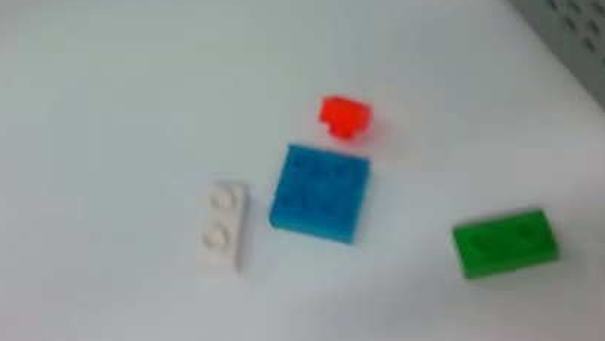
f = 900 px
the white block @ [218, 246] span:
1.3 inches.
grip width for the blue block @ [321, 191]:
1.2 inches.
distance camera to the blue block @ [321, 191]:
13.0 inches.
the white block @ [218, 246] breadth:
0.6 inches.
